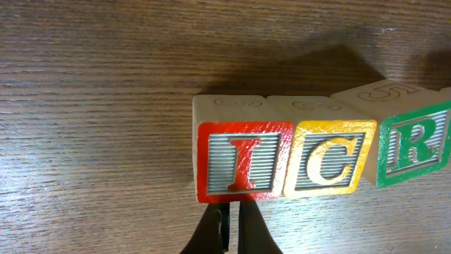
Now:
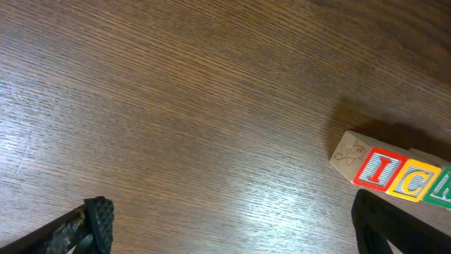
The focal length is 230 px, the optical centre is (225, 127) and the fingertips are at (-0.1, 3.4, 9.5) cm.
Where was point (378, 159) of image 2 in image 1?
[229, 143]
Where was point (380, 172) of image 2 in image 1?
[246, 167]
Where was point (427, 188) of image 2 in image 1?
[363, 164]
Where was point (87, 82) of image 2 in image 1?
out of view
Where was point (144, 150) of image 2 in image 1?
out of view
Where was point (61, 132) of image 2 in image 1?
out of view
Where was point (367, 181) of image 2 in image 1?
[229, 191]
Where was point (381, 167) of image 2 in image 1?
[243, 157]
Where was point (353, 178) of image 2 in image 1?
[198, 196]
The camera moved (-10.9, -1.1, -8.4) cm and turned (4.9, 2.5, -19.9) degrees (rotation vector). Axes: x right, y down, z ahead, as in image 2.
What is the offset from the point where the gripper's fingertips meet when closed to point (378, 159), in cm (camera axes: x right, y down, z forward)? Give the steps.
Same point in image 1: (229, 143)
Lens distortion: small
Corrected for the turn = (229, 143) rotated by (-4.9, -2.5, 19.9) degrees = (210, 161)
Disparity in x = 210 - 378 = -168 px
Pixels from centre = 210 - 225 = -15 px
Depth = (focal length × move right - pixels from centre × move ahead) / disparity = (230 × (-10.9) - (-15) × (-8.4)) / (-168) = (-2507 - 126) / (-168) = -2633 / (-168) = 15.7 cm
Right of the camera ≈ 10.6 cm
Down from the camera ≈ 2.2 cm
From the fingertips = (right, down, depth) - fingertips = (10.6, 2.2, 15.7) - (-0.1, 3.4, 9.5) = (10.7, -1.2, 6.2) cm
Between the fingers? no
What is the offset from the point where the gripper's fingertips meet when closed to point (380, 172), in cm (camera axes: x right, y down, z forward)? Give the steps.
Same point in image 1: (246, 167)
Lens distortion: small
Corrected for the turn = (246, 167) rotated by (-4.9, -2.5, 19.9) degrees = (218, 190)
Disparity in x = 218 - 380 = -162 px
Pixels from centre = 218 - 225 = -7 px
Depth = (focal length × move right - pixels from centre × move ahead) / disparity = (230 × (-10.9) - (-7) × (-8.4)) / (-162) = (-2507 - 58.8) / (-162) = -2565.8 / (-162) = 15.8 cm
Right of the camera = (x - centre x) × depth / focal length = (380 - 225) × 15.8 / 230 = 10.6 cm
Down from the camera = (y - centre y) × depth / focal length = (172 - 127) × 15.8 / 230 = 3.1 cm
From the fingertips = (right, down, depth) - fingertips = (10.6, 3.1, 15.8) - (-0.1, 3.4, 9.5) = (10.7, -0.3, 6.3) cm
Between the fingers? no
